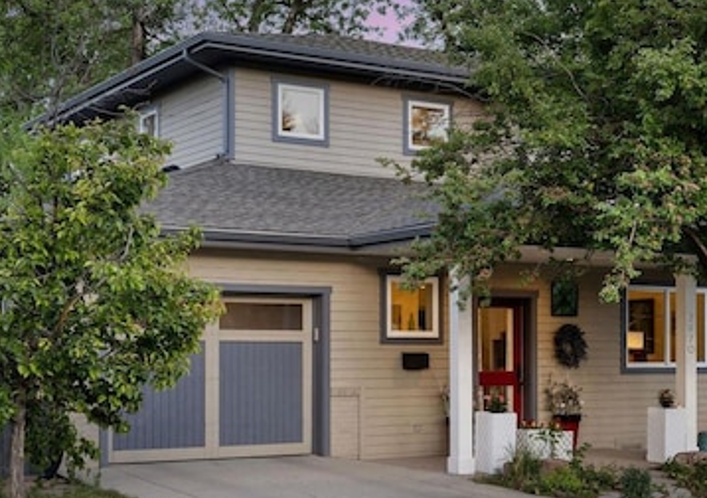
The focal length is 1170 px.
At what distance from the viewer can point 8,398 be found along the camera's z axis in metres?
8.71

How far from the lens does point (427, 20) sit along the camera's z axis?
94.5 feet

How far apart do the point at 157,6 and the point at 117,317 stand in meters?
20.2

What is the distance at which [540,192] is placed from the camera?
10.5m

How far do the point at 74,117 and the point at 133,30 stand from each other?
6741 millimetres

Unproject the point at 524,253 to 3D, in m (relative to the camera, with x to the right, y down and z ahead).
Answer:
(2.09, 0.06, 14.16)

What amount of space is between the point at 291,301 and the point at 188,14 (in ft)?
54.1

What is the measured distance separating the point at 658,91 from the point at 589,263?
6299 mm

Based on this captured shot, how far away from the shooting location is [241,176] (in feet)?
53.7

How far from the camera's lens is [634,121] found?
34.4 feet

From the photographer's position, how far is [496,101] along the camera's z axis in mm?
11332

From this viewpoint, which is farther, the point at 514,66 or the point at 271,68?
the point at 271,68

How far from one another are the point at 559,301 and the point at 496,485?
4.47 m

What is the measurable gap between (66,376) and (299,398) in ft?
20.2

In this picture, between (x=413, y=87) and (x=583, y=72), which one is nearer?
(x=583, y=72)

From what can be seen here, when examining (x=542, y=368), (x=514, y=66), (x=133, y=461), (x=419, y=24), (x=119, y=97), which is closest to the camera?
(x=514, y=66)

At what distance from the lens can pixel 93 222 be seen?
873cm

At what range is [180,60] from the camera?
1745cm

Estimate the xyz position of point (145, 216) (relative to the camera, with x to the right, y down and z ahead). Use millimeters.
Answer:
(-1591, -244, 9124)

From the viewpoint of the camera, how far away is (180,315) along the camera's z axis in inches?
350

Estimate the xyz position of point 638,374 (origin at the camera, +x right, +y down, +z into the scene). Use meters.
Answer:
(4.28, 1.87, 17.16)

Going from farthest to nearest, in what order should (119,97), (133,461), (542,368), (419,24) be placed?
(419,24), (119,97), (542,368), (133,461)

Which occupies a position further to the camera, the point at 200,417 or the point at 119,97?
the point at 119,97
